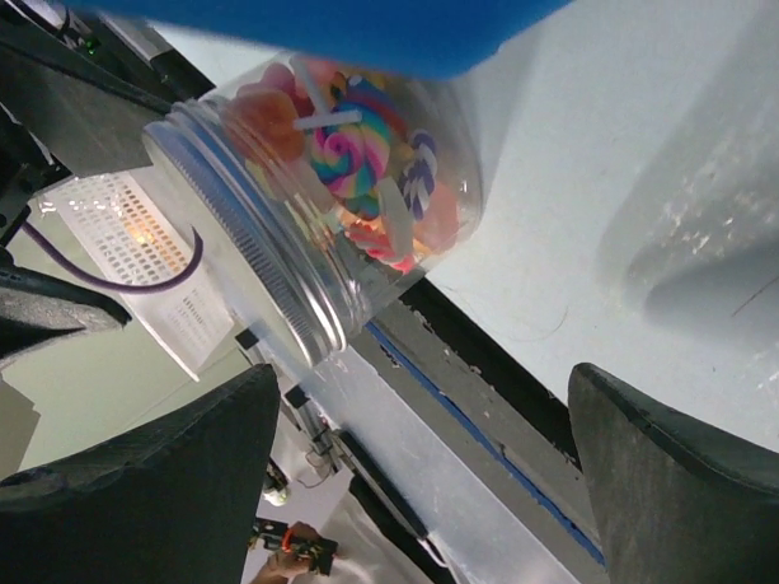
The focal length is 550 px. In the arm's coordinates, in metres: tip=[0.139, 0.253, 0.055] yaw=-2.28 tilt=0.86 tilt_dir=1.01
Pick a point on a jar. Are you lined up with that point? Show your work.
Jar: pixel (317, 162)
Spot straight below the gripper: (541, 274)
Error right in the image ≈ -0.044 m
Error up in the image ≈ 0.041 m
Image right, in the arm's axes = (cos(yaw), sin(yaw)) = (cos(-2.28), sin(-2.28)) = (-0.651, -0.759)
Image up, in the arm's axes = (-sin(yaw), cos(yaw)) = (0.759, -0.651)
Move = error right × image right + error up × image up = -0.044 × (-0.651, -0.759) + 0.041 × (0.759, -0.651) = (0.060, 0.007) m
Target = tip + move = (0.139, 0.253) + (0.060, 0.007) = (0.199, 0.260) m
Length of the move = √(0.060² + 0.007²) = 0.060 m
Lined up (within 0.02 m)? 0.060 ≥ 0.02, so no
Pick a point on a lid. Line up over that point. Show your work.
Lid: pixel (428, 38)
Spot straight below the gripper: (541, 274)
Error right in the image ≈ 0.014 m (as if seen from straight overhead; perspective puts the point's pixel left of the landing spot)
Error up in the image ≈ 0.105 m
Image right, in the arm's axes = (cos(yaw), sin(yaw)) = (cos(-2.28), sin(-2.28)) = (-0.651, -0.759)
Image up, in the arm's axes = (-sin(yaw), cos(yaw)) = (0.759, -0.651)
Move = error right × image right + error up × image up = 0.014 × (-0.651, -0.759) + 0.105 × (0.759, -0.651) = (0.071, -0.079) m
Target = tip + move = (0.139, 0.253) + (0.071, -0.079) = (0.210, 0.174) m
Length of the move = √(0.071² + (-0.079)²) = 0.106 m
Lined up before moving (within 0.02 m)? 0.106 ≥ 0.02, so no
